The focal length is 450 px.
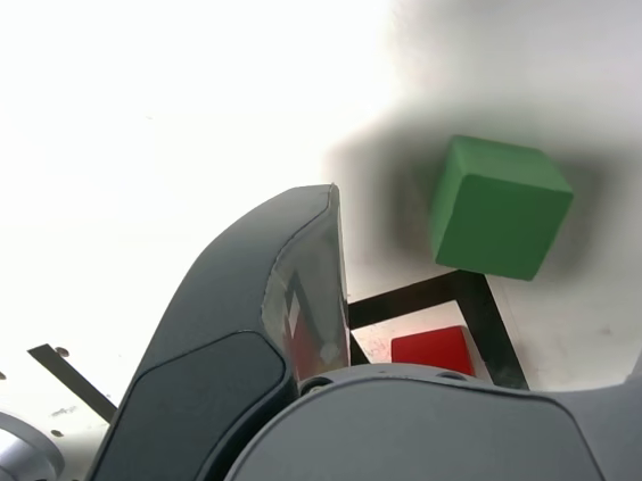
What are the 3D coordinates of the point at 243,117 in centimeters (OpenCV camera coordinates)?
(-3.4, -5.3, 19.2)

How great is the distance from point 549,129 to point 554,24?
1.58 inches

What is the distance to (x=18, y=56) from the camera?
7.48 inches

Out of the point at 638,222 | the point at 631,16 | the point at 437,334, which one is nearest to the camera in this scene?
the point at 631,16

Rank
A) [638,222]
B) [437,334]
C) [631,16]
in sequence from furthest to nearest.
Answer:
[437,334] > [638,222] > [631,16]

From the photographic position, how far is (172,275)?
24.6 centimetres

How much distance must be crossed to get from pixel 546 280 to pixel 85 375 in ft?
0.964

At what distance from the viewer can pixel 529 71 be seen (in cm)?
16.7

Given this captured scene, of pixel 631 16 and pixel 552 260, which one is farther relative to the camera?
pixel 552 260

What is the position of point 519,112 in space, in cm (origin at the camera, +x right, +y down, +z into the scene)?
(8.0, -5.2, 17.6)

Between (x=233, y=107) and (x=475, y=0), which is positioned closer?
(x=475, y=0)

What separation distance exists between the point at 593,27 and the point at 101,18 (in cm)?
18.9

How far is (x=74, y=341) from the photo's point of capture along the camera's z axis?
28.7 centimetres

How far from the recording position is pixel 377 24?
16.5 cm

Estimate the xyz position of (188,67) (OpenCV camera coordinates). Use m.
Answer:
(-0.055, -0.072, 0.183)

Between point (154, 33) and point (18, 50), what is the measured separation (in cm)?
6.2

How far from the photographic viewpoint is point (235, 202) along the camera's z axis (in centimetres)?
21.6

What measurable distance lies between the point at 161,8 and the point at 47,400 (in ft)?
0.959

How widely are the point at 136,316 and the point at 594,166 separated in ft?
0.831

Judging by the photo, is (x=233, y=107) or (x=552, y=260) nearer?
(x=233, y=107)

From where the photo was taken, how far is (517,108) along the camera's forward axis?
175 mm

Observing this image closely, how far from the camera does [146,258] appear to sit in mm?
242

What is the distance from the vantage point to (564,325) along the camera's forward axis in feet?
0.761
